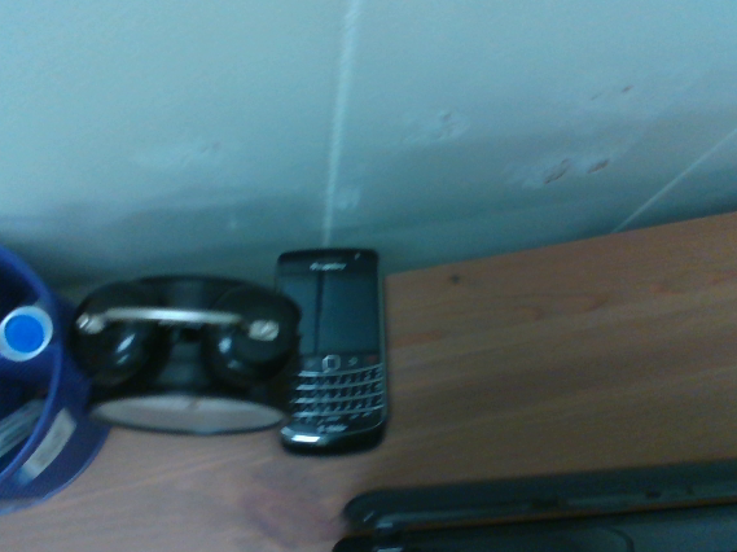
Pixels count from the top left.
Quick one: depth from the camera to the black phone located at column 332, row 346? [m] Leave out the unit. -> 0.432
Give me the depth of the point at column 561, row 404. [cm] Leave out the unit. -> 45.1
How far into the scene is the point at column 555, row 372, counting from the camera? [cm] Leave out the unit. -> 45.5
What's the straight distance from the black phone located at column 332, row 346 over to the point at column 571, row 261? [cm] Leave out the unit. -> 15.6
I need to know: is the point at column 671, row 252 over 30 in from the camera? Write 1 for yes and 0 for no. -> 0
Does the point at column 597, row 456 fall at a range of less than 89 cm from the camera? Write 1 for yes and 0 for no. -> 1
